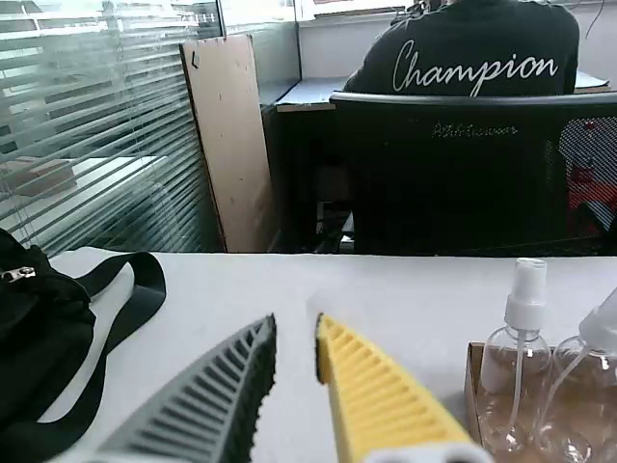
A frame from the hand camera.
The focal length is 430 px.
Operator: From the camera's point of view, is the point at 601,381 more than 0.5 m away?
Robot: no
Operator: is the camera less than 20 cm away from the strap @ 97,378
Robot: no
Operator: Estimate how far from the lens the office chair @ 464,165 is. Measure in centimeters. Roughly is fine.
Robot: 64 cm
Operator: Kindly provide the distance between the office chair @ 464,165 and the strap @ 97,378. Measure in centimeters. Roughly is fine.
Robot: 54 cm
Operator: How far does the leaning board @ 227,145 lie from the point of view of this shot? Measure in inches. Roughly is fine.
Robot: 50 in
